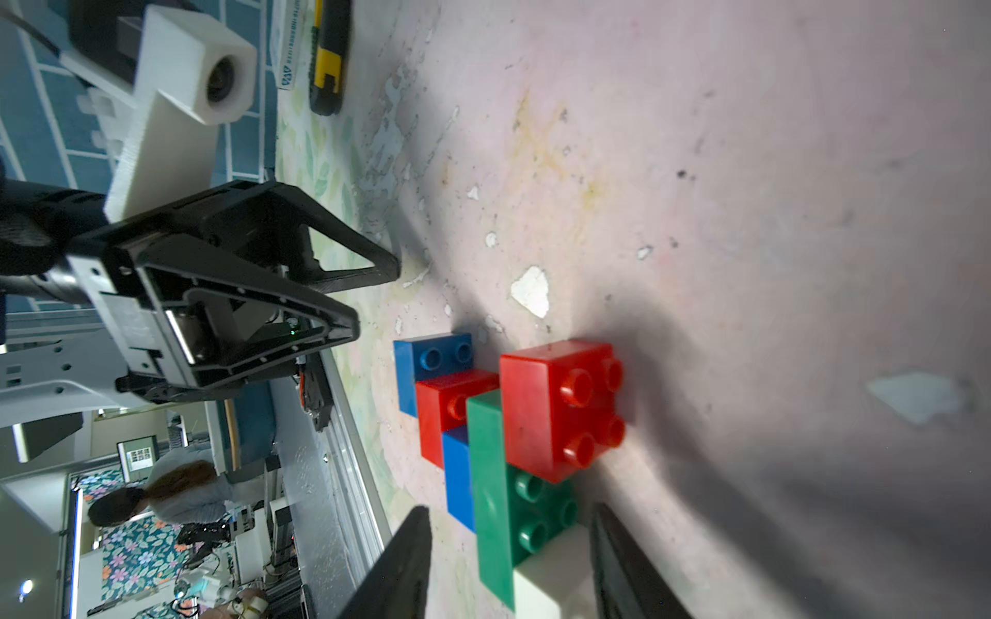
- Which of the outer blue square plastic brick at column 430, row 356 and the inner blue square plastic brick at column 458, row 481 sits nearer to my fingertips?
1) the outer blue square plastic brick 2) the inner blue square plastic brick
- 2
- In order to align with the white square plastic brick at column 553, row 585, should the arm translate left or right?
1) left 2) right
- 2
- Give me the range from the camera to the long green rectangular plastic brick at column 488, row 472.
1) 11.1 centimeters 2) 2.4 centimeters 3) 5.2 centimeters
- 1
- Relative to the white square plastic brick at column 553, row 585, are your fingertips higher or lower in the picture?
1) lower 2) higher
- 2
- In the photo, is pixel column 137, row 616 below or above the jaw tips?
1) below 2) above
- 1
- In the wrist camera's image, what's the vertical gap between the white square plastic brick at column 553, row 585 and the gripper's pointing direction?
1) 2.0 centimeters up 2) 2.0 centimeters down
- 2
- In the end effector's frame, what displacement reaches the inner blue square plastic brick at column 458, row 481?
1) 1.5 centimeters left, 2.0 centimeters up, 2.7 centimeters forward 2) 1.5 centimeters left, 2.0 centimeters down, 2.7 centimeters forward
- 2
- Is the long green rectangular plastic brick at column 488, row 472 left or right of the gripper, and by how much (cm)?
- 0.4 centimeters left
